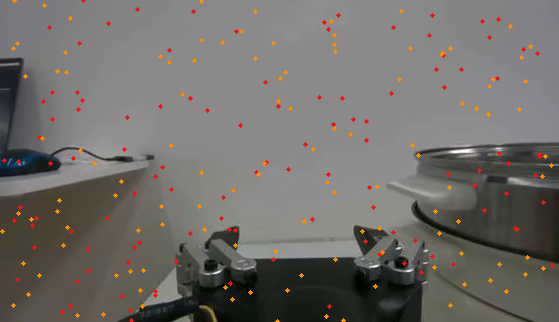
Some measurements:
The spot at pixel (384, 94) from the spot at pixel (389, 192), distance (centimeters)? 22.2 cm
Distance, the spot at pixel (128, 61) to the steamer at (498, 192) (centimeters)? 71.5 cm
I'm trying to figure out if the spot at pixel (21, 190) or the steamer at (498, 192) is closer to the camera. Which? The steamer at (498, 192)
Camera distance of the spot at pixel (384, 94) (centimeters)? 63.7 cm
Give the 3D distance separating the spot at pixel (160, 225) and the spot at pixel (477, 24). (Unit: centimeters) 83.7 cm
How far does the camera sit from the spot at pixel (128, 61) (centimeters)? 64.5 cm
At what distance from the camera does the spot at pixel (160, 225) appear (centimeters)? 68.0 cm
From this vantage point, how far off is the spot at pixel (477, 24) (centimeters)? 60.6 cm
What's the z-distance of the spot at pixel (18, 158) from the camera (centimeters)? 40.8 cm
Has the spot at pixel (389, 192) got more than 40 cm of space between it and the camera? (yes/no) Yes
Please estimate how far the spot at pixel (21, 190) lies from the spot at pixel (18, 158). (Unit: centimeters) 8.3 cm
